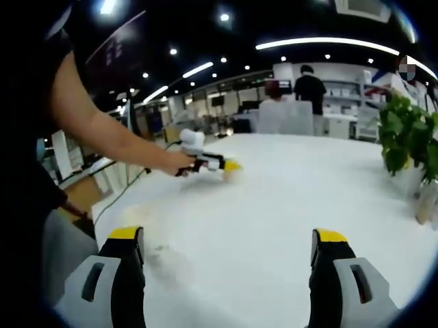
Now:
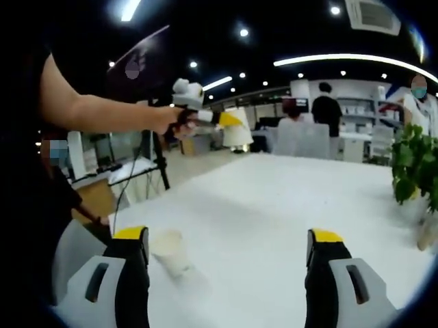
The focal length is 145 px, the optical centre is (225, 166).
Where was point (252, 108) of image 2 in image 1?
[235, 93]
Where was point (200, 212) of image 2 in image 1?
[182, 193]
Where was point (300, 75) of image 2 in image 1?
[283, 58]
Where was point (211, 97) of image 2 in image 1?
[192, 84]
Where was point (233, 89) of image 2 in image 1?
[214, 75]
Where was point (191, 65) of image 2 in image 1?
[171, 52]
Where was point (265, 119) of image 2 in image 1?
[248, 102]
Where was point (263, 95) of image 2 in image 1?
[245, 79]
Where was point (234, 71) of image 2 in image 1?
[215, 56]
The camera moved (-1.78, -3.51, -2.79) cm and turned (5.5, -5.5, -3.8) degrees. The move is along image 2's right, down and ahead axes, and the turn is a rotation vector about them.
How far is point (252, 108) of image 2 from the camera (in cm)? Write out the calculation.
Same point in image 1: (235, 93)
Lens distortion: too large to triangulate
Estimated depth ≈ 560.4 cm
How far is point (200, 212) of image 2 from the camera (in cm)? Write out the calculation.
Same point in image 1: (182, 193)
Lens distortion: small
With the camera's turn undone = (182, 193) rotated by (-5.5, 5.5, 3.8) degrees = (194, 204)
Parallax in y = 204 - 212 = -8 px, too small to triangulate
Estimated depth ≈ 50.2 cm
